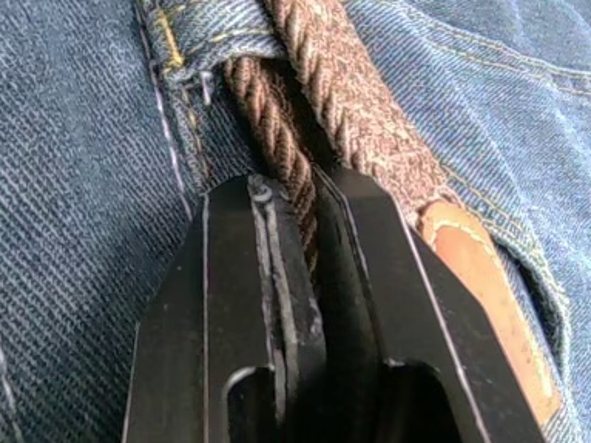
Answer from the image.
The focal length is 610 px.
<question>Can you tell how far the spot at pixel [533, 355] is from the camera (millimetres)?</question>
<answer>101 mm</answer>
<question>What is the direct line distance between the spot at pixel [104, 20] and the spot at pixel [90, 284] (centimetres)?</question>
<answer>4.4 cm</answer>
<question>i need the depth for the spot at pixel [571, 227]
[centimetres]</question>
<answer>16.2 cm</answer>
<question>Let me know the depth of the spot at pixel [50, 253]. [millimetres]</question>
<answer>79 mm</answer>
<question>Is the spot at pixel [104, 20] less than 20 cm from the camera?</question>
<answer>Yes</answer>
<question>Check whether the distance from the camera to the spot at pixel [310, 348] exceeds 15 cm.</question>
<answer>No</answer>
